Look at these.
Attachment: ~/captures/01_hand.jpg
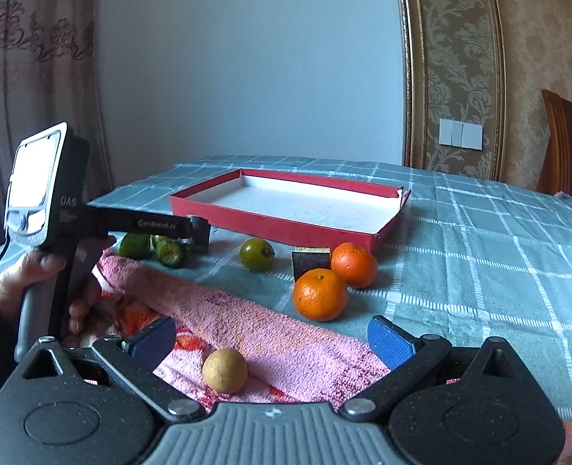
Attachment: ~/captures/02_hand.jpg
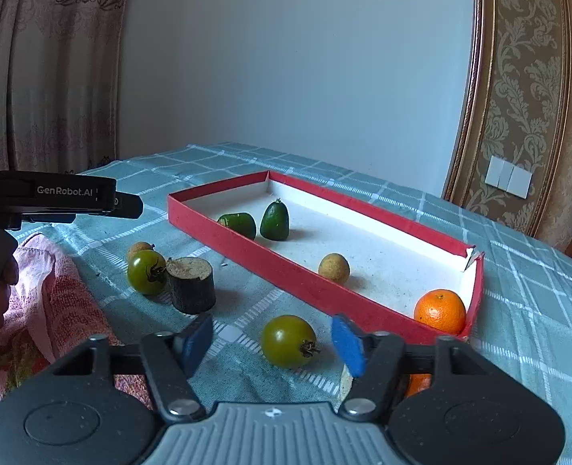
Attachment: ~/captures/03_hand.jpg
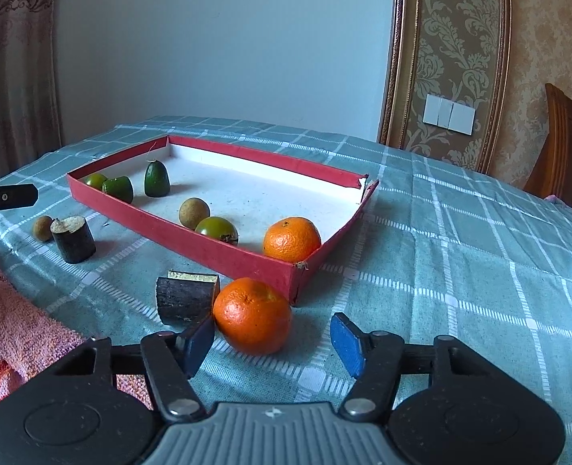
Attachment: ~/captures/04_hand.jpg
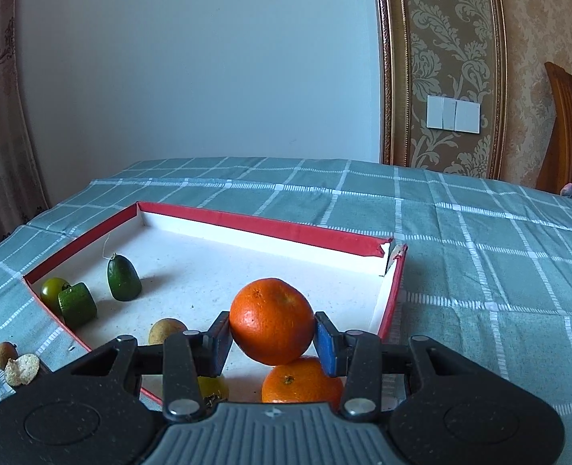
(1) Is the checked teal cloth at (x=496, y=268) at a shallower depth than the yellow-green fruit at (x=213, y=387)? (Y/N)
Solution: N
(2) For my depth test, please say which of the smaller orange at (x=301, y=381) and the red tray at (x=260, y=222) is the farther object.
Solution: The red tray, it's more distant.
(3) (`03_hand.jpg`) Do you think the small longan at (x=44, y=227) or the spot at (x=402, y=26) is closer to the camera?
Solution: Looks like the small longan at (x=44, y=227).
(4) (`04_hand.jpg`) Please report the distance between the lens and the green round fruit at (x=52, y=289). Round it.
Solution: 21 centimetres from the camera.
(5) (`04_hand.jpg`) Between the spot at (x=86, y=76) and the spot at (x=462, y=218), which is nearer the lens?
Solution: The spot at (x=462, y=218), by the look of it.
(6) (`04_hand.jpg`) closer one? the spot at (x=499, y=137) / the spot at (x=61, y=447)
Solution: The spot at (x=61, y=447).
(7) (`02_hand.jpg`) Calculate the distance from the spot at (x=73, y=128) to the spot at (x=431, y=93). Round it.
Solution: Estimated: 121 centimetres.
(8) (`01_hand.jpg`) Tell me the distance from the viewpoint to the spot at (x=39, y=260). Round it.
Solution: Depth: 15 centimetres.
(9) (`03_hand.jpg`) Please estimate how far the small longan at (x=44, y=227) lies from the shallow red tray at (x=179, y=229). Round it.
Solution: Looks like 16 centimetres.
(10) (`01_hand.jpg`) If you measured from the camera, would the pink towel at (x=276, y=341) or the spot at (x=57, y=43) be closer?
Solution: The pink towel at (x=276, y=341), I think.
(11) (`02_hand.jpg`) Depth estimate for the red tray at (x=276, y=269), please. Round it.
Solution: Close to 24 centimetres.
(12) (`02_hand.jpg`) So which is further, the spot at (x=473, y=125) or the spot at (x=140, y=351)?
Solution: The spot at (x=473, y=125) is farther.
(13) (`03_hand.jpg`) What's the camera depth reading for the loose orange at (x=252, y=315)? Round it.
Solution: Roughly 14 centimetres from the viewpoint.
